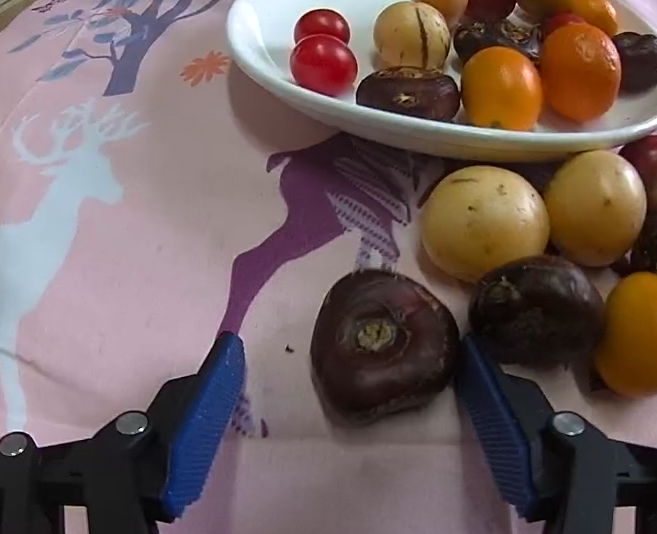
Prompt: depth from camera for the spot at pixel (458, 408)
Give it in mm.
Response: 121 millimetres

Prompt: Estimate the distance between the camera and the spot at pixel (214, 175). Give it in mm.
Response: 183 millimetres

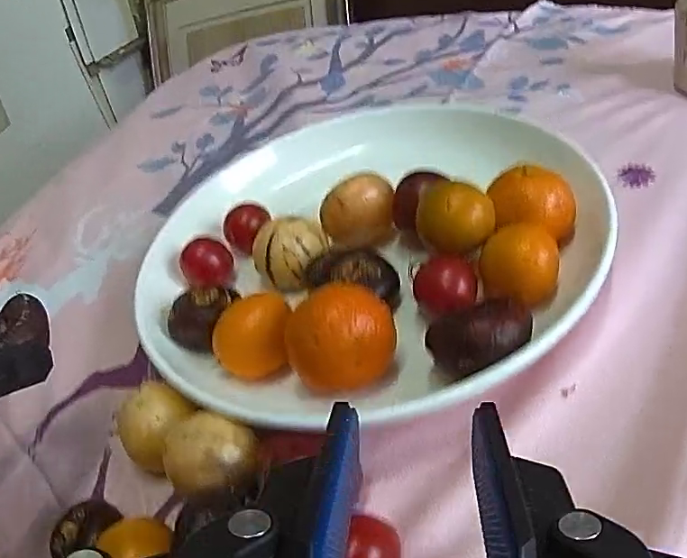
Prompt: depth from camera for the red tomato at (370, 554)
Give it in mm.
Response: 168 millimetres

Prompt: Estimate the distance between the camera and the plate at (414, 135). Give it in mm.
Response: 372 millimetres

